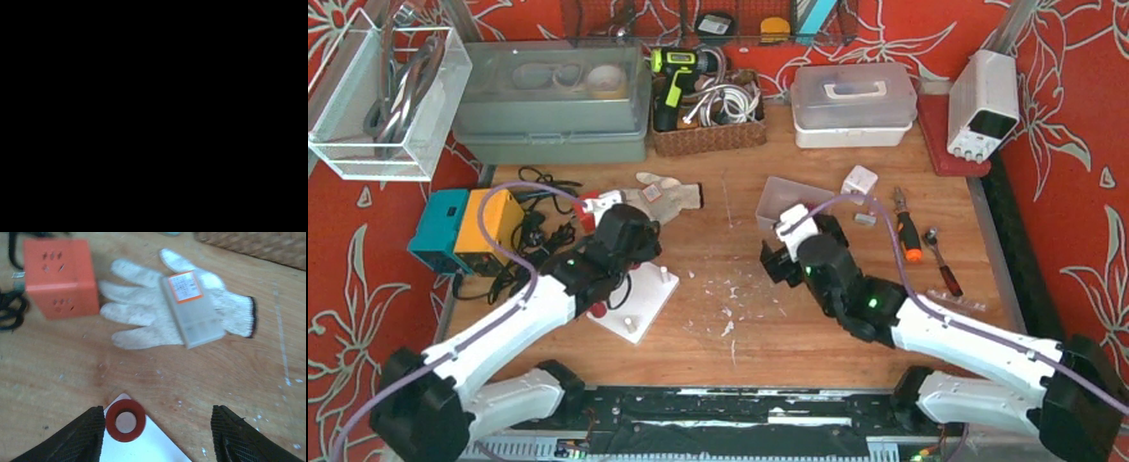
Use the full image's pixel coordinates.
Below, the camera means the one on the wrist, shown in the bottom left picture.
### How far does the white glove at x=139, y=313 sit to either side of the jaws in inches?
0.9 in left

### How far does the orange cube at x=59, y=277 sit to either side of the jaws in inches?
3.5 in left

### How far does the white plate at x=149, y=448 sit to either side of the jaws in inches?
0.3 in left

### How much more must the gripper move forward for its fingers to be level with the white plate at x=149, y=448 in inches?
roughly 1.9 in

